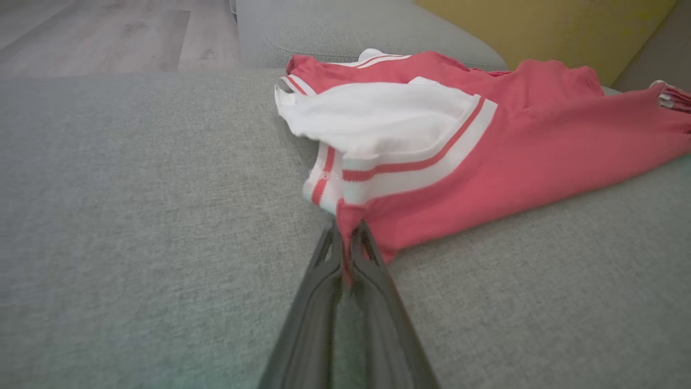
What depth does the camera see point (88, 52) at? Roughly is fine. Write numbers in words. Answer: one hundred five centimetres
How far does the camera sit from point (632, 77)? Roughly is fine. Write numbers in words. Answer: sixty-four centimetres
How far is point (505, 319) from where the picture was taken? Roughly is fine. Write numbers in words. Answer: ten centimetres
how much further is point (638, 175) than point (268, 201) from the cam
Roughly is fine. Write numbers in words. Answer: seven centimetres
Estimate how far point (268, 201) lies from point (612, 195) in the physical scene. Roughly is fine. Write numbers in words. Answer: twenty-one centimetres
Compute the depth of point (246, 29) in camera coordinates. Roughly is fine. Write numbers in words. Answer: fifty-nine centimetres
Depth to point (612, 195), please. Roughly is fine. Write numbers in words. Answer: sixteen centimetres
